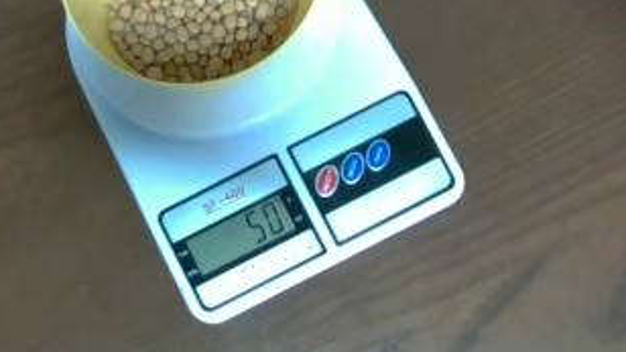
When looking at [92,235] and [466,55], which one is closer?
[92,235]

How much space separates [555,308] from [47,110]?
284 mm

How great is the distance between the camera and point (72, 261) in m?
0.334

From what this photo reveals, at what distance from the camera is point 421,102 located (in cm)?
34.5

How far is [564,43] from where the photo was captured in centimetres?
37.8

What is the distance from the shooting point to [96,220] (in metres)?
0.340

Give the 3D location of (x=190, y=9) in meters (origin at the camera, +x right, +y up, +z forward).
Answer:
(-0.059, 0.080, 0.312)

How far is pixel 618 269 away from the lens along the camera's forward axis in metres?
0.353

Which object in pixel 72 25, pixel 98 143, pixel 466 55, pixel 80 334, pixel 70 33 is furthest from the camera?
pixel 466 55

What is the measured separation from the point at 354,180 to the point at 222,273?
3.15 inches

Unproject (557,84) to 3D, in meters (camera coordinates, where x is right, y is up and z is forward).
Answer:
(0.127, 0.048, 0.373)

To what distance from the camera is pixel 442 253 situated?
0.348 meters

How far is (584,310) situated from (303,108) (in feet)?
0.558

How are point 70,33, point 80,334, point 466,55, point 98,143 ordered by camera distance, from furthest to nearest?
1. point 466,55
2. point 98,143
3. point 80,334
4. point 70,33

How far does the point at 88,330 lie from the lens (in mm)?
327

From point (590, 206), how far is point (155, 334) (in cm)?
23.1

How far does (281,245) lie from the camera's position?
1.074 feet

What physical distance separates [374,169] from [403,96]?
0.040m

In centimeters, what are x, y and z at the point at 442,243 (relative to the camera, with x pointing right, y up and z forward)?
(6.4, -3.4, 34.9)

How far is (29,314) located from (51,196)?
0.064m

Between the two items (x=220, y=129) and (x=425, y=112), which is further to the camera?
(x=425, y=112)

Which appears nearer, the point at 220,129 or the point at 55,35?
the point at 220,129

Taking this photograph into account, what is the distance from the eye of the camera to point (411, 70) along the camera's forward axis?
1.212ft
